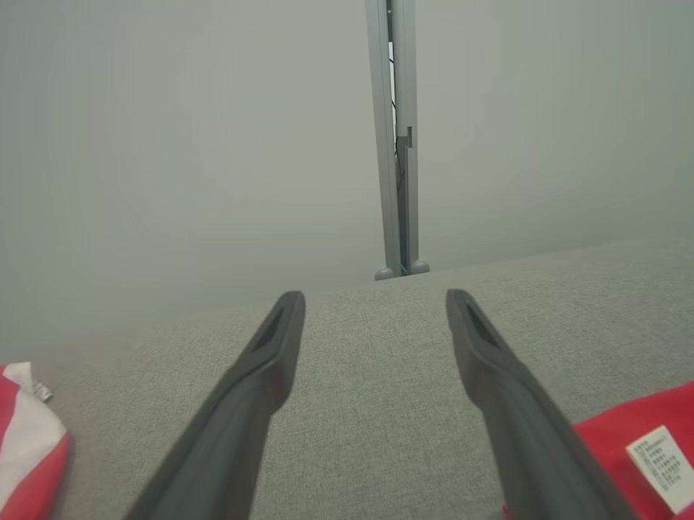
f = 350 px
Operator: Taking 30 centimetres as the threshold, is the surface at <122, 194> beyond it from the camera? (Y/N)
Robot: Y
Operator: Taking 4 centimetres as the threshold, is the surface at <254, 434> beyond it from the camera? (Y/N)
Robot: Y
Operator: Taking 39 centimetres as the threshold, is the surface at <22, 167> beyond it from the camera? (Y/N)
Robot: Y
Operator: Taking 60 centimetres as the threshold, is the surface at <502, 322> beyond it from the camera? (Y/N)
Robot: N
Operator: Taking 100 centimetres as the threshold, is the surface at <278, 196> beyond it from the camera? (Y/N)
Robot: N
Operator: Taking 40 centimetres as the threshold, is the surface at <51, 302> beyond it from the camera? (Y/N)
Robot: Y
